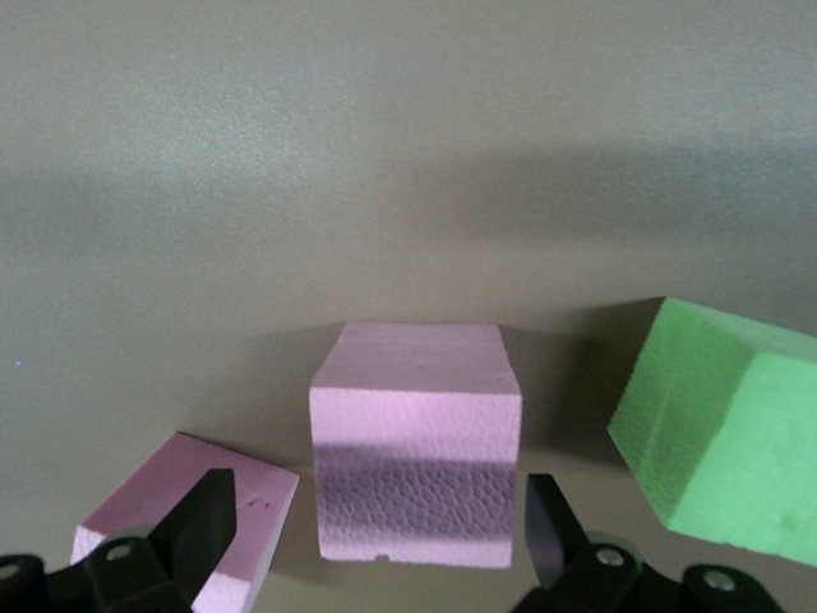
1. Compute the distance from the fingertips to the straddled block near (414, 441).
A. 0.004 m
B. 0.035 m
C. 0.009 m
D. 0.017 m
B
